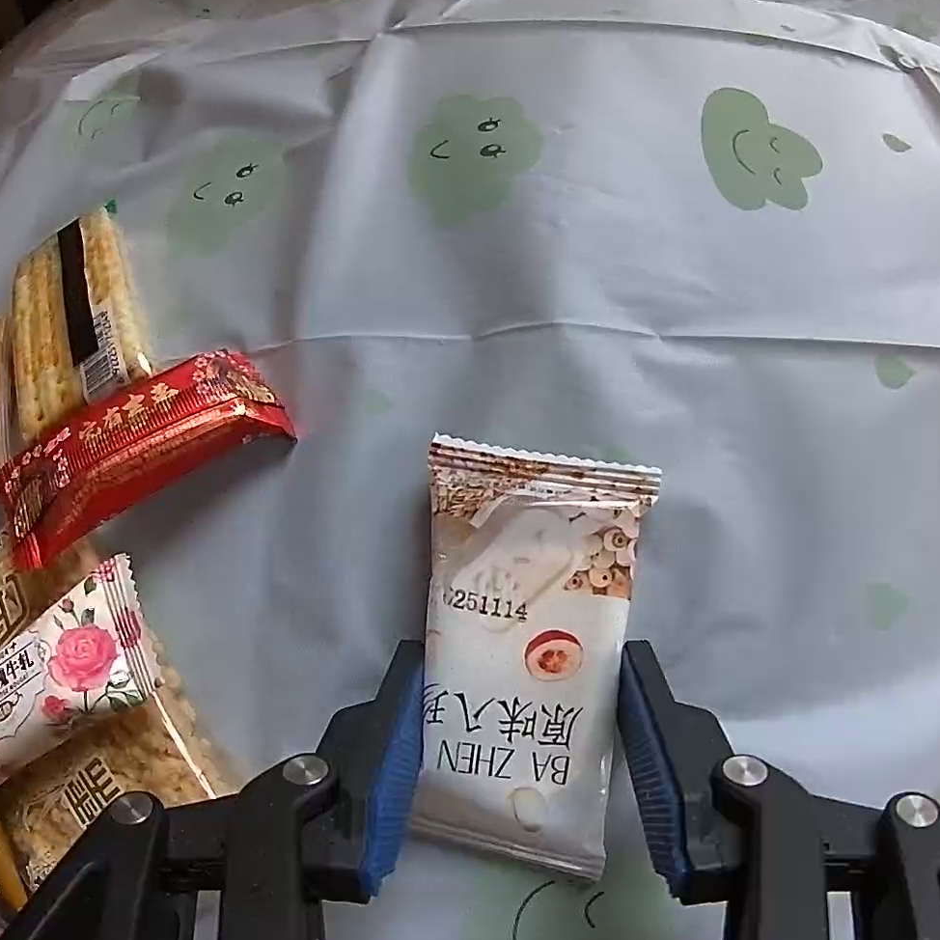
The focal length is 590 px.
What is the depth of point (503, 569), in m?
0.116
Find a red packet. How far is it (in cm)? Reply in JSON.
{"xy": [141, 438], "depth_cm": 11.4}
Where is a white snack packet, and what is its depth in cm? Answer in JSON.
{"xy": [533, 534], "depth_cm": 11.8}
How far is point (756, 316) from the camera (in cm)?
14.3
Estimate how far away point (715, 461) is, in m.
0.131
